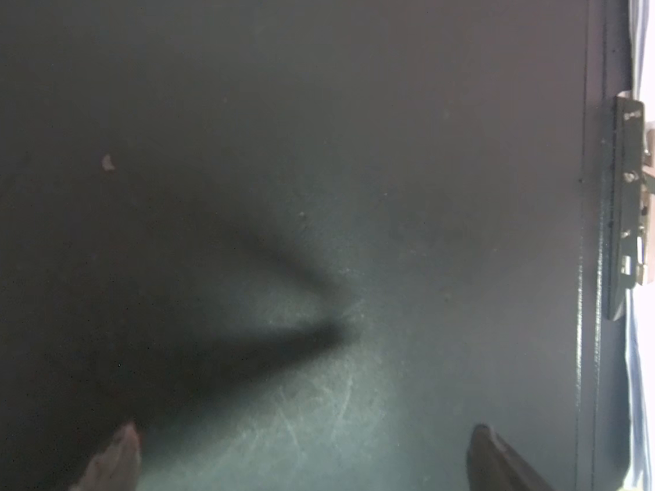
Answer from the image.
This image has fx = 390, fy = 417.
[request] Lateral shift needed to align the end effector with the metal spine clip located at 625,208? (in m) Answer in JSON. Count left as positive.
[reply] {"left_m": -0.145}
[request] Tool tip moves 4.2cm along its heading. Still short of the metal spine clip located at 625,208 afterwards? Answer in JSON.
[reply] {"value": true}
